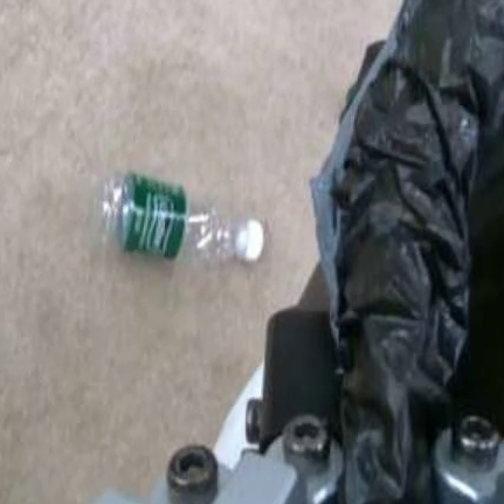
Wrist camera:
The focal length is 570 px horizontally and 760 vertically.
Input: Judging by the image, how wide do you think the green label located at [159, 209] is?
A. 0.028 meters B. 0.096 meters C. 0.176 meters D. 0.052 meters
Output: D
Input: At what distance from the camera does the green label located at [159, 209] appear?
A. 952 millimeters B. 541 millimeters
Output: B
